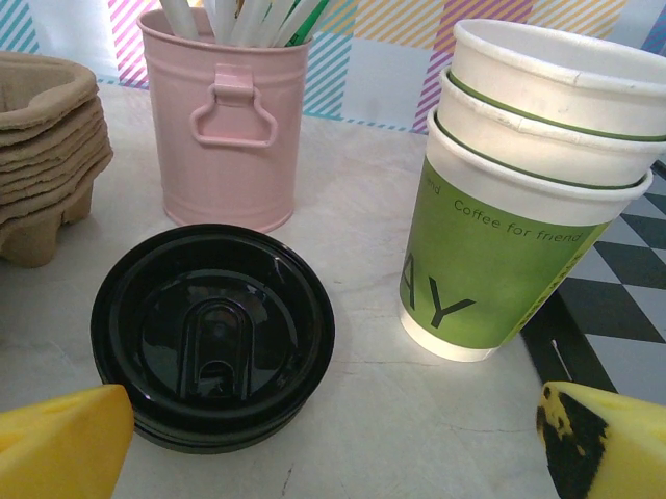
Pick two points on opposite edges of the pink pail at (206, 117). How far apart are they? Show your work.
Real span ≈ 8.4 cm
Opposite edges: (153, 113), (299, 126)
Apparent span = sqrt((299 - 153)^2 + (126 - 113)^2) = 147 px
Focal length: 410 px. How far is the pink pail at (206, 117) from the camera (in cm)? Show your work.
Distance from the camera = focal length * real span / apparent span = 410 * 8.4 / 147 = 23.4 cm
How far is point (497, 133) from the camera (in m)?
0.137
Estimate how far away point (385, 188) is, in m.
0.347
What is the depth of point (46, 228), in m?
0.212
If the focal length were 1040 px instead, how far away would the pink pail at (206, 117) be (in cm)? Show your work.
Distance from the camera = focal length * real span / apparent span = 1040 * 8.4 / 147 = 59.4 cm
